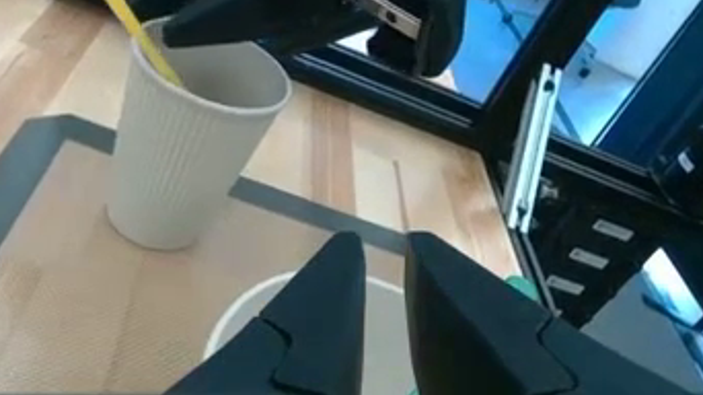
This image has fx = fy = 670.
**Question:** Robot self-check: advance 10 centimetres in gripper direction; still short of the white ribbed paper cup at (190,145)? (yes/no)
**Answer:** yes

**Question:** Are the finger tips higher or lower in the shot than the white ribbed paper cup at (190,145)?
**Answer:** The finger tips are lower in the shot.

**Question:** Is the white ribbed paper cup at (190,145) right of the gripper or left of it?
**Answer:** Should be left.

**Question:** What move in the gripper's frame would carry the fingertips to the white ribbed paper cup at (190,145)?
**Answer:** Move 8.0 centimetres left, 5.6 centimetres down and 21.9 centimetres forward.

